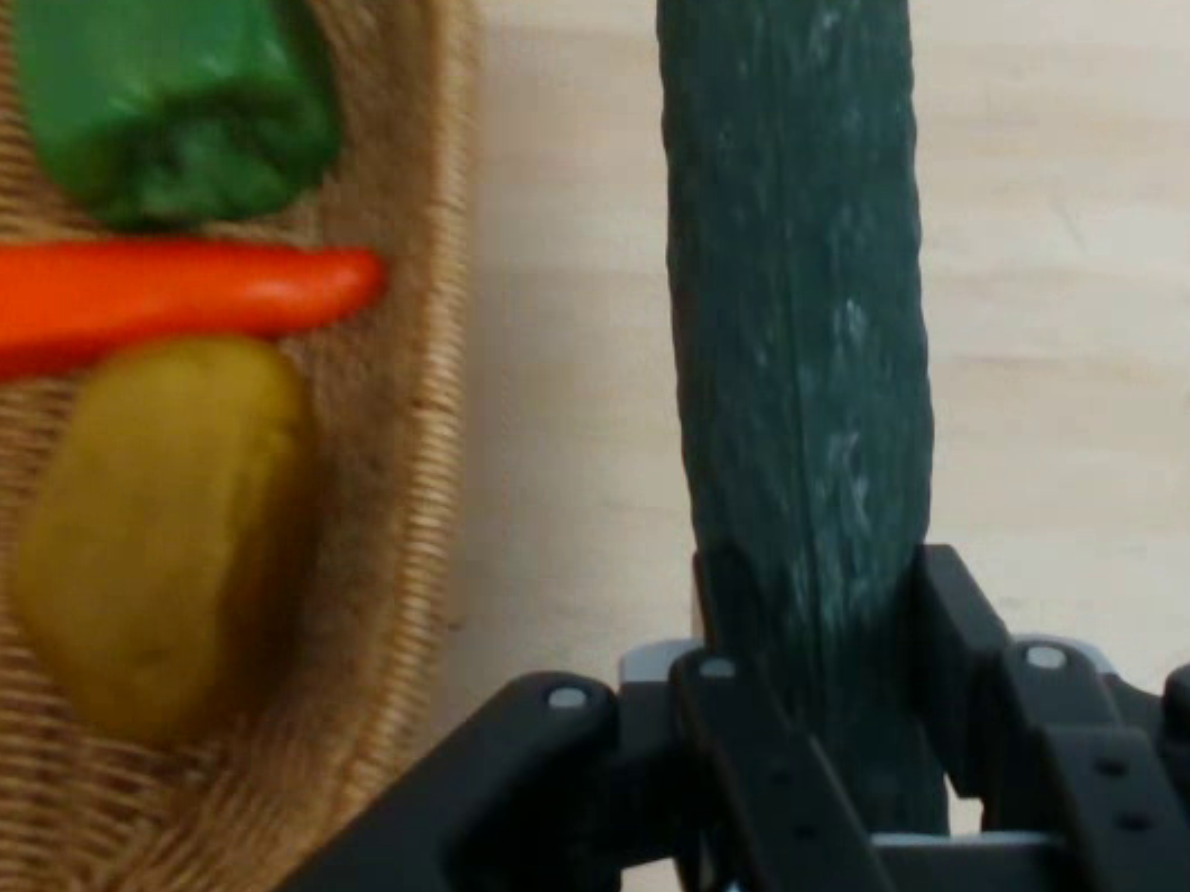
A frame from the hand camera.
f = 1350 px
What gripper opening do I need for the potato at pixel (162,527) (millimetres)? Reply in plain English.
The width across the potato at pixel (162,527) works out to 59 millimetres.
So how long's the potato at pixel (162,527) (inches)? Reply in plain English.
The real-world length of the potato at pixel (162,527) comes to approximately 3.5 inches.
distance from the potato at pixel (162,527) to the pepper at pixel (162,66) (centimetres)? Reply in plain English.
The direct distance between the potato at pixel (162,527) and the pepper at pixel (162,66) works out to 10.2 centimetres.
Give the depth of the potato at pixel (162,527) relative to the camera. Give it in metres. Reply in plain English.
Seen from the camera, the potato at pixel (162,527) lies at a depth of 0.283 metres.
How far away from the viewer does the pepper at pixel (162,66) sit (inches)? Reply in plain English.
The pepper at pixel (162,66) appears at a camera distance of 11.8 inches.
